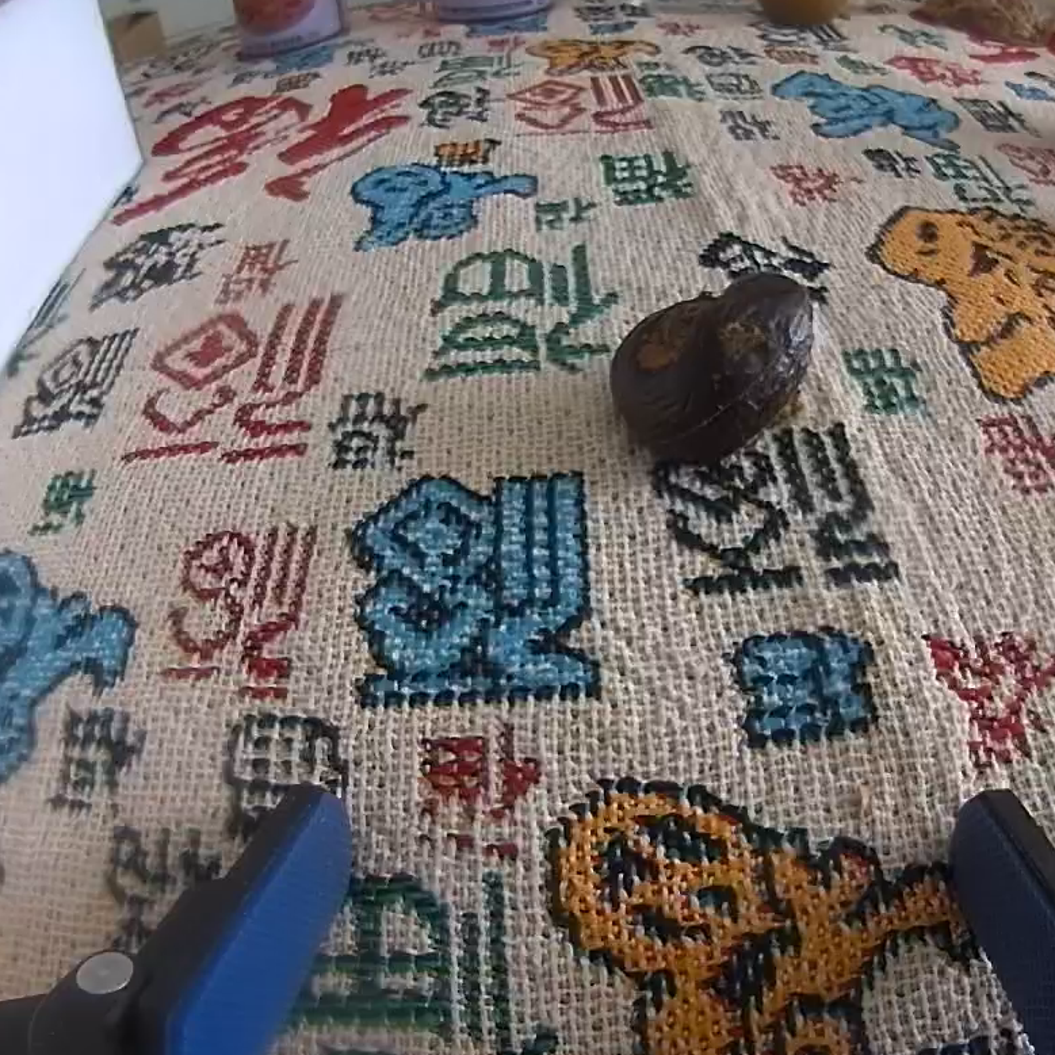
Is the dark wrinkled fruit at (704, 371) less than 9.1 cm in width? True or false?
True.
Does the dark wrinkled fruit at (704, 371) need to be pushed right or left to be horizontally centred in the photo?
left
